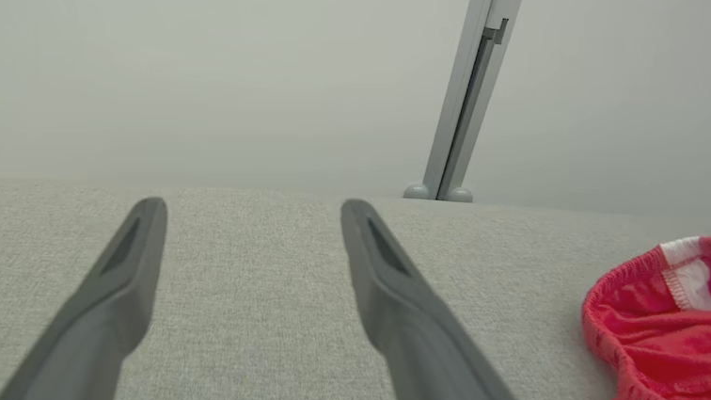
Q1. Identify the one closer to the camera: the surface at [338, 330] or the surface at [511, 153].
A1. the surface at [338, 330]

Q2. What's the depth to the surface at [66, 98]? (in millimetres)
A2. roughly 623 mm

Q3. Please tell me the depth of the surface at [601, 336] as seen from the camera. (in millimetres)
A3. roughly 269 mm

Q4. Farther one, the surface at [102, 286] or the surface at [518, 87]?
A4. the surface at [518, 87]

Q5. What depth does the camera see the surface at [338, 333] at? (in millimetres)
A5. roughly 270 mm

